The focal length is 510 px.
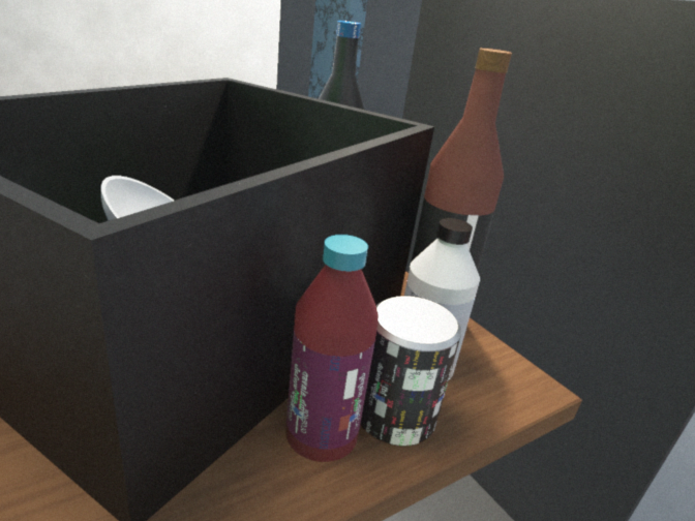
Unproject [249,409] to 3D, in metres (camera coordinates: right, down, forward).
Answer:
(-0.081, 0.123, 0.413)

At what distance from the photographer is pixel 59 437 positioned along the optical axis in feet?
1.138

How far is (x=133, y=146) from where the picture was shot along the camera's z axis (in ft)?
1.873

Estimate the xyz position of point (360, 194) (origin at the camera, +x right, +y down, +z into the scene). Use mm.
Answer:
(11, -58, 452)

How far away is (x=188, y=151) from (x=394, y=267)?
300 millimetres

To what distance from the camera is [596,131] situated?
2.715 ft

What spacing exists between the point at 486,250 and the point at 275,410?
2.353ft

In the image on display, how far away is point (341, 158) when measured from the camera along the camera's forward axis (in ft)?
1.324

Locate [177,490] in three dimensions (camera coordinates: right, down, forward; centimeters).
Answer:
(-12.4, 16.8, 36.3)

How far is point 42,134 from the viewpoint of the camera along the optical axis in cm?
48.1

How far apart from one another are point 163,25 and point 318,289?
676mm

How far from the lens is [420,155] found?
0.539m

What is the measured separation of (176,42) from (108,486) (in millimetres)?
738

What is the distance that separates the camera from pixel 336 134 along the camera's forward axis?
1.963ft

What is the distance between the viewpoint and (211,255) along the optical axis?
0.309 metres

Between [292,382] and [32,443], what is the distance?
20.7cm

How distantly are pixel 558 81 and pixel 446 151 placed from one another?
47.0 centimetres

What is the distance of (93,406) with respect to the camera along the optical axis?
0.297 meters
